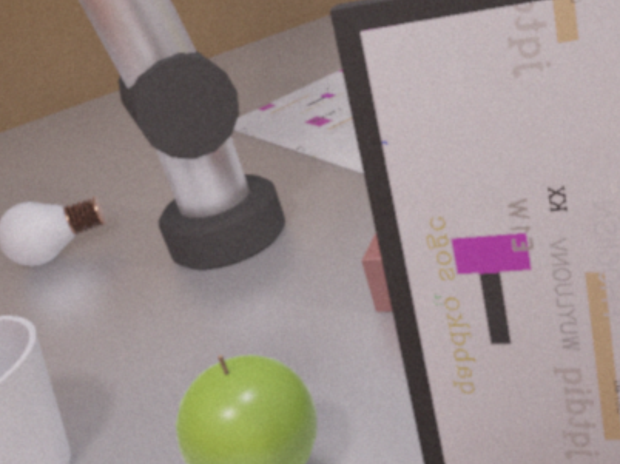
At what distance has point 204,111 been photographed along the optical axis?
0.576 metres

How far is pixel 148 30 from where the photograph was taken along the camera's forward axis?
55.8 centimetres

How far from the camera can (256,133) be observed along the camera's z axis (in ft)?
2.779

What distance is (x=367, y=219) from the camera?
2.045ft

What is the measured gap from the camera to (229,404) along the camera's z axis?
0.377 metres

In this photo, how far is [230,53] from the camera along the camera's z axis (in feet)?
3.801

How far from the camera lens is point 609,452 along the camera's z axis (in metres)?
0.296

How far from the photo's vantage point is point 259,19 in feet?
3.840

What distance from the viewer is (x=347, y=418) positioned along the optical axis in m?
0.435
